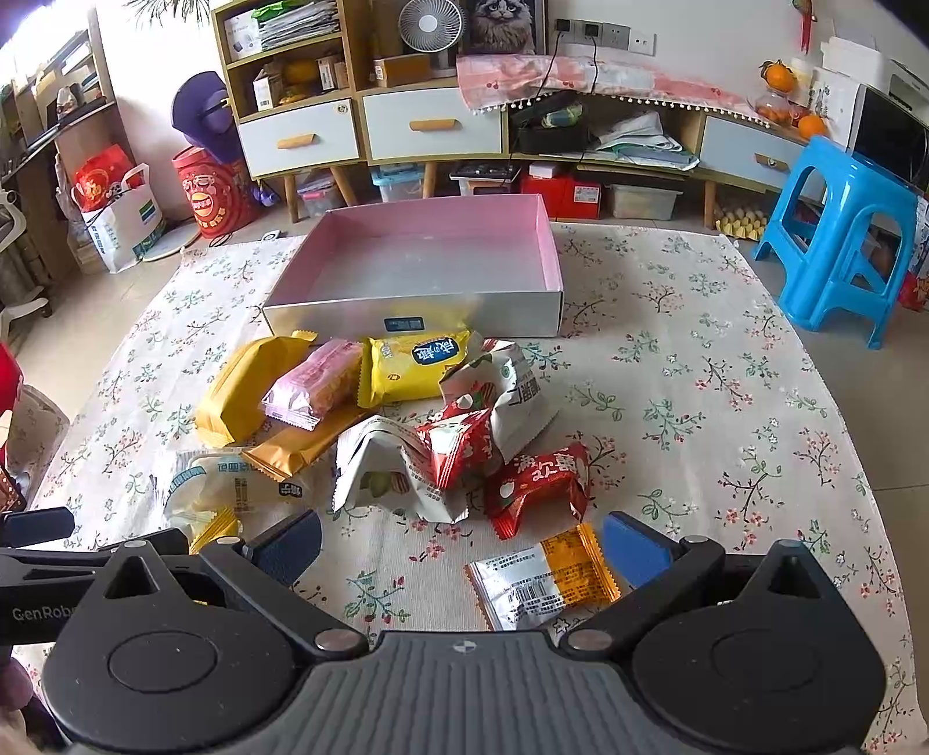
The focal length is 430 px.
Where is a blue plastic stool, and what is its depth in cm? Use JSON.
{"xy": [807, 299], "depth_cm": 78.2}
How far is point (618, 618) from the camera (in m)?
0.061
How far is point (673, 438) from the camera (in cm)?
27.8
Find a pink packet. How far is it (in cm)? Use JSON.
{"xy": [301, 396], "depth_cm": 27.0}
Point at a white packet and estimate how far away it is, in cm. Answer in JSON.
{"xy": [382, 462], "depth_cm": 22.5}
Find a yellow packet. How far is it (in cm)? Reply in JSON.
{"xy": [401, 368], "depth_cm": 30.1}
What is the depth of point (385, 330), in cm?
34.4
